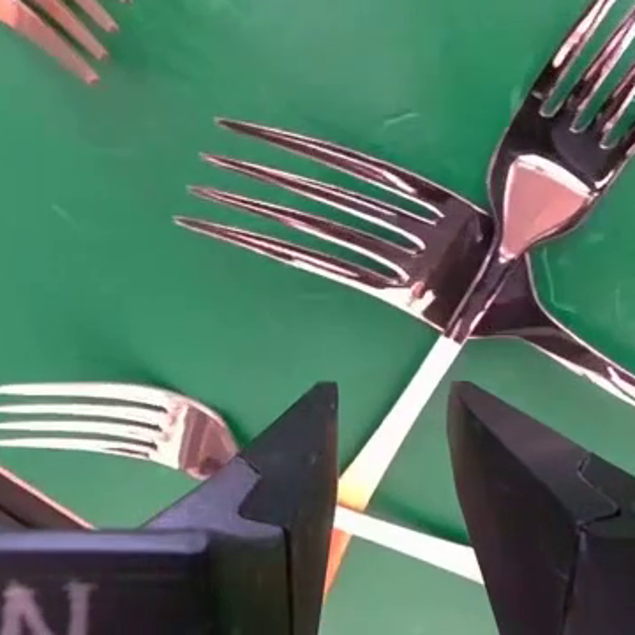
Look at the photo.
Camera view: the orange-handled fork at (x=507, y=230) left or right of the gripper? right
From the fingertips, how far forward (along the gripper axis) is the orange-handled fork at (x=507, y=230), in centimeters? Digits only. 1.0
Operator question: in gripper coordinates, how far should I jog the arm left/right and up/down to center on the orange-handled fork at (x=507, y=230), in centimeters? right: 1.8, up: 3.3
